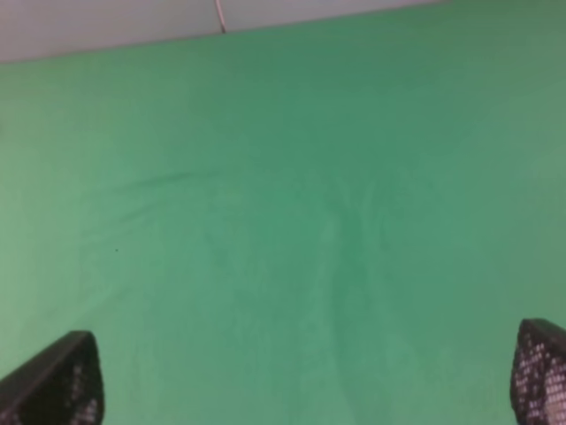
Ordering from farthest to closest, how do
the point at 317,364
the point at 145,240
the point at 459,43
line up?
the point at 459,43 → the point at 145,240 → the point at 317,364

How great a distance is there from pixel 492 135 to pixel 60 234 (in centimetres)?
40.3

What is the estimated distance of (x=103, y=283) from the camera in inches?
17.67

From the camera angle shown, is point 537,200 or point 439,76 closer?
point 537,200

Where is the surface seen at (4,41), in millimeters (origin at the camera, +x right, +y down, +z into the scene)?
(-333, -205, 647)

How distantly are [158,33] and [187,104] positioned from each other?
131 mm

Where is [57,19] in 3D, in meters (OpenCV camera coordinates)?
(-0.264, -0.224, 0.631)

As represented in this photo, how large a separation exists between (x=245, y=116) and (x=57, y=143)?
0.198m

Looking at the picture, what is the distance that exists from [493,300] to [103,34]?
0.527 metres

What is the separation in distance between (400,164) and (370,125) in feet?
0.197

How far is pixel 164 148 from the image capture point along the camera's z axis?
545mm

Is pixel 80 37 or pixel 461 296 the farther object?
pixel 80 37

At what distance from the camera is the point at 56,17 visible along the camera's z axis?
2.063 ft

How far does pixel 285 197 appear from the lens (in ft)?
1.585

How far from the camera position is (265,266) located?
0.438 metres

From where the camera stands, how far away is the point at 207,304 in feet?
1.390

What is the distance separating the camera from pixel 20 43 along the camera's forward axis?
65.1cm

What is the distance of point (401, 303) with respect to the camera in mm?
402

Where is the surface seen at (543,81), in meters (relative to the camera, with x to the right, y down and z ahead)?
(0.255, -0.130, 0.537)

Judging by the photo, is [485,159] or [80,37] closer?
[485,159]

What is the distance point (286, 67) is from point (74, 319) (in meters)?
0.347

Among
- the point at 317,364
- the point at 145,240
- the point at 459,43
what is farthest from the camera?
the point at 459,43

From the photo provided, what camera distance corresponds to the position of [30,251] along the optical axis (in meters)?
0.480
